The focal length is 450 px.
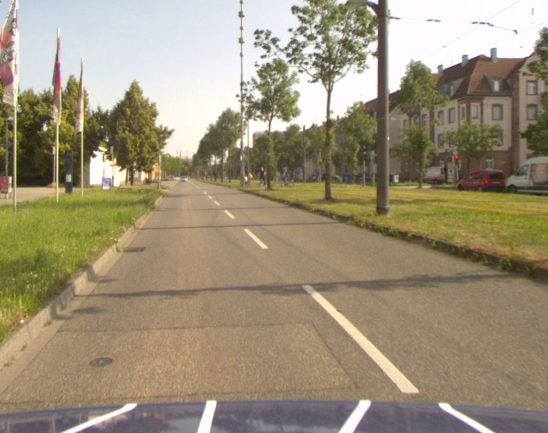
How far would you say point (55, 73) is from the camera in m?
18.8

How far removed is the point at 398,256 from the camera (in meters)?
9.11

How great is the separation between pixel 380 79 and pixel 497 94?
5875cm

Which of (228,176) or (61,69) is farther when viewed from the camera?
(228,176)

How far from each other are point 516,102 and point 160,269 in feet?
223

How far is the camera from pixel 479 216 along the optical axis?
51.9ft

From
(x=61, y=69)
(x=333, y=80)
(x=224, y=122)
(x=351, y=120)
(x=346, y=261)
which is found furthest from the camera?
(x=224, y=122)

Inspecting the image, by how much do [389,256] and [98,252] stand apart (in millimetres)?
5534

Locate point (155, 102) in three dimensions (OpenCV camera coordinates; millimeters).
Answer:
(-13464, -12676, 48495)

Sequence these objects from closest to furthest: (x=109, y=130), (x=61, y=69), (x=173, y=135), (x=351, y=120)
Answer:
(x=61, y=69) → (x=109, y=130) → (x=351, y=120) → (x=173, y=135)

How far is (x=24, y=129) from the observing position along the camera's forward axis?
145 feet

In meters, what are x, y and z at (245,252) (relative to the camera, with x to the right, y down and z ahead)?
(-0.69, 0.74, 9.67)

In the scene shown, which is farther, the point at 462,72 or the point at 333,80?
the point at 462,72

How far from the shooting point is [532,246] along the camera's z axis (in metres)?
9.47

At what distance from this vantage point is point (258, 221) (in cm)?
1554

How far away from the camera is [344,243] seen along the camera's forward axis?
1091 cm

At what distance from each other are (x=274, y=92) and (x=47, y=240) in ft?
71.7

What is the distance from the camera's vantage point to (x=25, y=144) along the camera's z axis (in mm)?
46661

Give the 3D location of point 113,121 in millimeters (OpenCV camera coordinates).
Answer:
(-16392, -9613, 43545)

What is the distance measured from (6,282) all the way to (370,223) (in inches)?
373

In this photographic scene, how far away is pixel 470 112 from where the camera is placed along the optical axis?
63.5 m

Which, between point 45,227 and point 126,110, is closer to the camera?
point 45,227

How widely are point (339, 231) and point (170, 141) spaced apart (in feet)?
134
